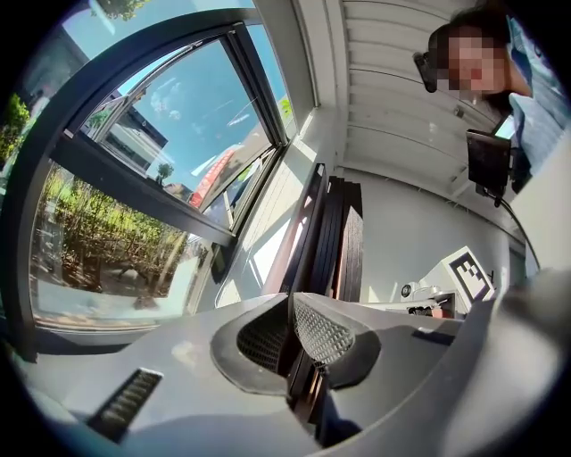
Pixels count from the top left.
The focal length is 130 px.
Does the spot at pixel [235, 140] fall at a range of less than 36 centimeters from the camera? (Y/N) N
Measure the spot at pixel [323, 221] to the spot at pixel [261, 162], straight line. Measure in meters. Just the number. 0.627
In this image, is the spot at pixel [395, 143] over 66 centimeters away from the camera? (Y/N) Y
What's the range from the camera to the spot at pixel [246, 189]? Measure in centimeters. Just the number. 89.1
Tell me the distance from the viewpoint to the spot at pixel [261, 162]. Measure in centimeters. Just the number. 93.7
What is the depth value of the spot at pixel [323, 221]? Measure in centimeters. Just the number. 88.0
